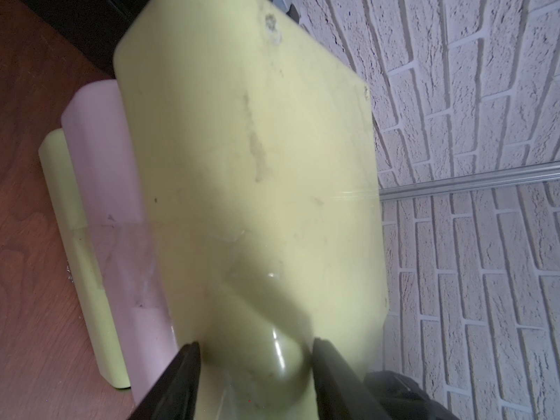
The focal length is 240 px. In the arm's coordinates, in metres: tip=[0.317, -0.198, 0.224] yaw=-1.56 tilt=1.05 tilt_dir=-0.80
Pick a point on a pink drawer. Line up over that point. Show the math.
Pink drawer: at (101, 163)
Where the gripper would land: (258, 346)
Gap right in the picture ≈ -0.039 m
Gap up in the picture ≈ 0.078 m
Picture right, in the arm's axes = (cos(yaw), sin(yaw)) = (cos(-1.56), sin(-1.56)) = (0.011, -1.000)
Picture up, in the arm's axes = (-sin(yaw), cos(yaw)) = (1.000, 0.011)
Move = gap right · picture right + gap up · picture up = -0.039 · (0.011, -1.000) + 0.078 · (1.000, 0.011) = (0.078, 0.040) m
Target = tip + move = (0.317, -0.198) + (0.078, 0.040) = (0.395, -0.158) m
Distance to move = √(0.078² + 0.040²) = 0.088 m
Lined up to begin with (within 0.02 m)? 0.088 ≥ 0.02, so no
